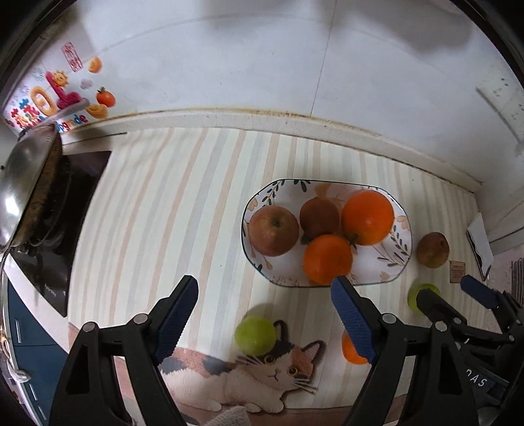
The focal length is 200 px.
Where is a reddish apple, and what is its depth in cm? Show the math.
Location: (274, 231)
Edge pixels: (271, 205), (276, 256)
Apparent span = √((276 - 271)² + (256 - 205)²) = 51 px
Real span ≈ 6.3 cm
Depth = focal length · real span / apparent span = 200 · 6.3 / 51 = 24.7 cm
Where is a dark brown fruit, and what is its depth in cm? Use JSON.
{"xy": [319, 218], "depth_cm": 25.3}
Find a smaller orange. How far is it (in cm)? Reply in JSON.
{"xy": [327, 259], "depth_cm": 22.4}
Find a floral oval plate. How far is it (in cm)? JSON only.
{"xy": [391, 261], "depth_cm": 27.3}
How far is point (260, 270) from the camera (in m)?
0.256
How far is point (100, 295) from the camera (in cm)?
25.9
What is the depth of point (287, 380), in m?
0.227
